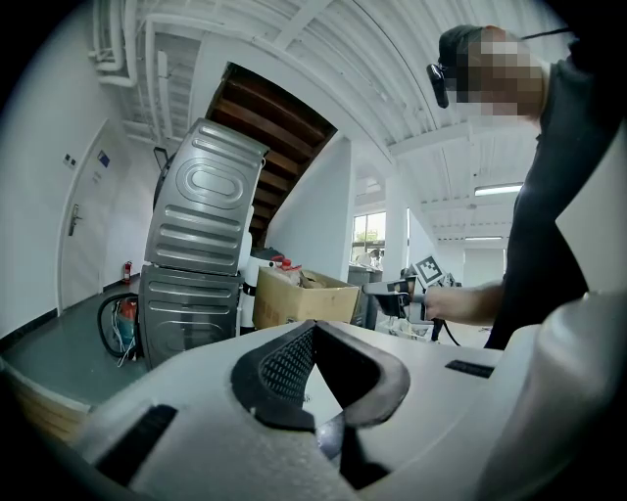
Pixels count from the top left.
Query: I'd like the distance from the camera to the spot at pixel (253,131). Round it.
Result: Approximately 1.3 m.
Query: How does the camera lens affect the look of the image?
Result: The wide fisheye lens bends straight lines and leaves the corners dark.
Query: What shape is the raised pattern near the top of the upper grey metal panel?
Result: It is a rounded oval with a smaller oval inside it.
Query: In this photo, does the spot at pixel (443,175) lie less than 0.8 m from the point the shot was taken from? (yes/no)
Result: no
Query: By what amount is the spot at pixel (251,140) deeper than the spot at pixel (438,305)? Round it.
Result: 0.5 m more distance.
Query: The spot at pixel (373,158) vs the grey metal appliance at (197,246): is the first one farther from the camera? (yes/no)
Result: yes
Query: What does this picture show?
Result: A fisheye view over a gripper shows a white-walled room with two stacked grey metal units, an open cardboard box, a wooden staircase and a person in dark clothing holding a device.
